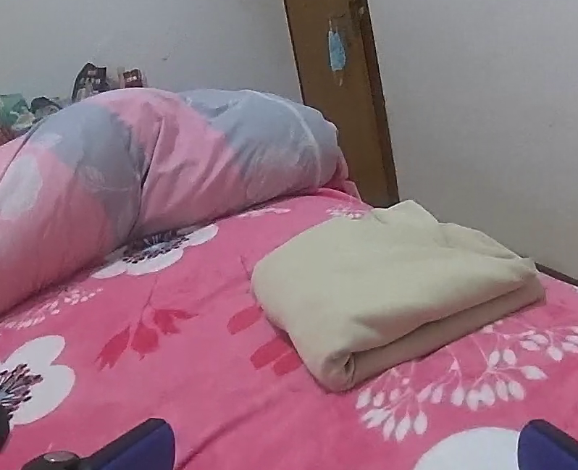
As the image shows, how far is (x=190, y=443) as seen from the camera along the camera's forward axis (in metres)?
0.400

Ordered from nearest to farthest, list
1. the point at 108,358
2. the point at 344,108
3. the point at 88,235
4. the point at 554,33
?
the point at 108,358, the point at 88,235, the point at 554,33, the point at 344,108

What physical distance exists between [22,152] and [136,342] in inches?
16.87

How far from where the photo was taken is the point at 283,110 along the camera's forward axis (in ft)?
3.359

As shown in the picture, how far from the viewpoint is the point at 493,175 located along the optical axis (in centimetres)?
149.4

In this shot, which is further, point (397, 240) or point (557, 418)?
point (397, 240)

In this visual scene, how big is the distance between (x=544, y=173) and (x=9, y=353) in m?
1.258

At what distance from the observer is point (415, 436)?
344 mm

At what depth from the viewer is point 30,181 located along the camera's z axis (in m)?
0.775

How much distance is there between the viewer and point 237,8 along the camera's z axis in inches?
99.28

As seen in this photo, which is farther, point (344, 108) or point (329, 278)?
point (344, 108)

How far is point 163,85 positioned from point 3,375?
2111 mm

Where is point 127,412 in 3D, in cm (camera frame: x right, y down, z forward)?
(-15.4, 15.9, 47.0)

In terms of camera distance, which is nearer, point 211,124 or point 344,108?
point 211,124

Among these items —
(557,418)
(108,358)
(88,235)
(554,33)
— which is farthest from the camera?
(554,33)

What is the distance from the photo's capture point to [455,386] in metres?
0.381

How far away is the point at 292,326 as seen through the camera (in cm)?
47.9

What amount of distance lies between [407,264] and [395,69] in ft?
4.903

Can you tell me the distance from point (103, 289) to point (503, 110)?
112.1 centimetres

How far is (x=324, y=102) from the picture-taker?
92.09 inches

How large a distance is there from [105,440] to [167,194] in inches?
21.39

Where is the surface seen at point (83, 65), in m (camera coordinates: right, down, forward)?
(-0.977, -0.824, 2.365)

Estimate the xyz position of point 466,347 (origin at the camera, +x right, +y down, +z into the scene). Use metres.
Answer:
(0.145, 0.091, 0.423)
